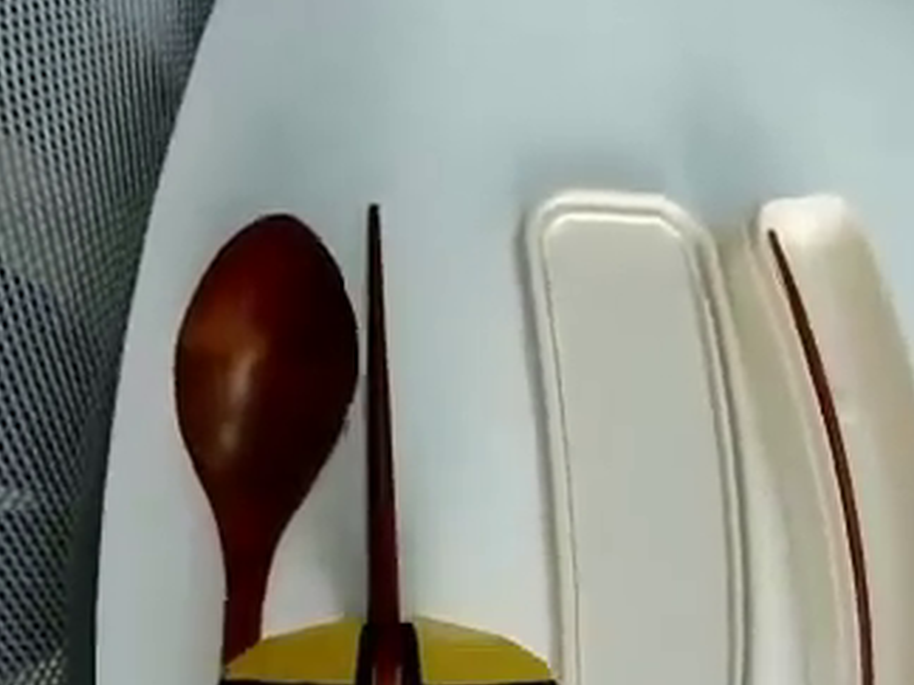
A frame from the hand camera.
| length of the dark wooden spoon | 8 cm |
| the dark wooden spoon physical width | 3 cm |
| lens-to-dark wooden spoon distance | 13 cm |
